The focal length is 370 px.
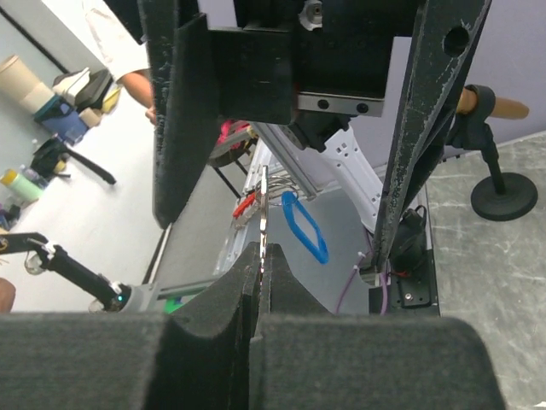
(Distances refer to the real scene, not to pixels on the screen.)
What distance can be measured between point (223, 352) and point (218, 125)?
15.4 cm

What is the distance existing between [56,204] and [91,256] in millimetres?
399

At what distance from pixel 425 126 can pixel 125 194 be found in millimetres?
2898

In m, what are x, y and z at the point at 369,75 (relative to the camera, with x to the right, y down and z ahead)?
(0.046, -0.061, 0.174)

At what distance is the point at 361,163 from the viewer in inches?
21.96

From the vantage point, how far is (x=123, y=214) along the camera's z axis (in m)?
2.719

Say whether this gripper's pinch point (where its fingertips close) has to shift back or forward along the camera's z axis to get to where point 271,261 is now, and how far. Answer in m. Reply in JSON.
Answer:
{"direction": "back", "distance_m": 0.029}

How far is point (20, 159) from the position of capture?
2.431 metres

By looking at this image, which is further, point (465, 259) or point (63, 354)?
point (465, 259)

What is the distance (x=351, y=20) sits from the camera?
153 millimetres

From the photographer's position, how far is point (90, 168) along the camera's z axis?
8.549 feet

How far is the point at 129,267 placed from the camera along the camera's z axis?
263.9 cm

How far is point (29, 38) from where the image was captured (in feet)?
8.947

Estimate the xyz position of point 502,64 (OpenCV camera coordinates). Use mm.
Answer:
(439, -269, 694)

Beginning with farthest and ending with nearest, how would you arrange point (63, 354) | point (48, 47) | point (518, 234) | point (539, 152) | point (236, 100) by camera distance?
point (48, 47)
point (539, 152)
point (518, 234)
point (236, 100)
point (63, 354)

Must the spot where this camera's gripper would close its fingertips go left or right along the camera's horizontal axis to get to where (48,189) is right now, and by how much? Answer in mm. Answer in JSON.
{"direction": "left", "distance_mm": 1422}

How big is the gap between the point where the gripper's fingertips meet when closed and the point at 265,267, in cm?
3.6

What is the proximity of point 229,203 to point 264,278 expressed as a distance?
260.9 cm

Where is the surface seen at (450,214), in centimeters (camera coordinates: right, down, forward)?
(35.9, 2.0, 73.9)

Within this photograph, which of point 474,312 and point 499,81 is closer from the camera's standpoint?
point 474,312

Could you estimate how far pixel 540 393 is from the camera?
1.597 feet

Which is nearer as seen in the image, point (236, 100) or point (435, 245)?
point (236, 100)

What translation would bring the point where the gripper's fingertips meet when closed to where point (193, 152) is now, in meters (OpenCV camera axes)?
(-0.032, -0.041, 0.014)

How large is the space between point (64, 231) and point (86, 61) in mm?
1408

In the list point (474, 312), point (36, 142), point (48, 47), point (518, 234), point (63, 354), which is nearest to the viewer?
point (63, 354)

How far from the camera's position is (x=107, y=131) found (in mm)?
2810

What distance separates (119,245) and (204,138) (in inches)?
105.97
